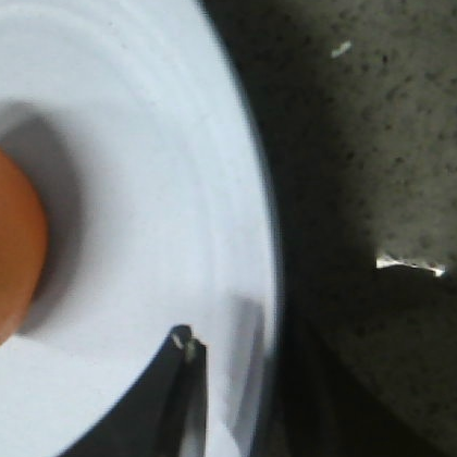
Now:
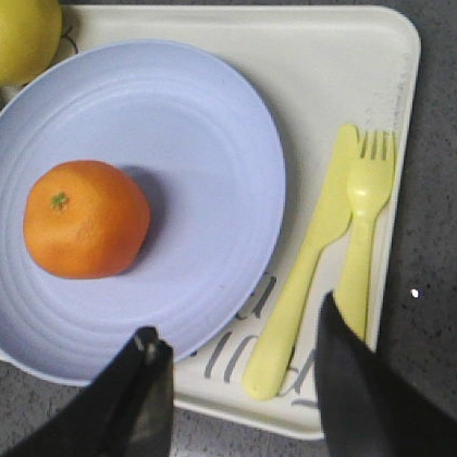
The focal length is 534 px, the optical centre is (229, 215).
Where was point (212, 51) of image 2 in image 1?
out of view
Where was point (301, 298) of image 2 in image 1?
out of view
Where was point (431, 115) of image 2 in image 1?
out of view
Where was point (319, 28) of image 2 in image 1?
out of view
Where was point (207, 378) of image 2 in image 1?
out of view
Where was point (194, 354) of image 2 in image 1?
out of view
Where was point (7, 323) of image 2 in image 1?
out of view
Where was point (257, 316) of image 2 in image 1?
out of view
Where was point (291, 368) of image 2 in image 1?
out of view
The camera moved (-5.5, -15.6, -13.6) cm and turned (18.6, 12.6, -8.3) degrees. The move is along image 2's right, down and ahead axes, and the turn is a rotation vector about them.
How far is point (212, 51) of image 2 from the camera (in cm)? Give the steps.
In image 1: out of view, so can't triangulate
Depth ≈ 37.8 cm
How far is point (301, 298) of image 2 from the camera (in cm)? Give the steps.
In image 1: out of view, so can't triangulate
Depth ≈ 30.5 cm
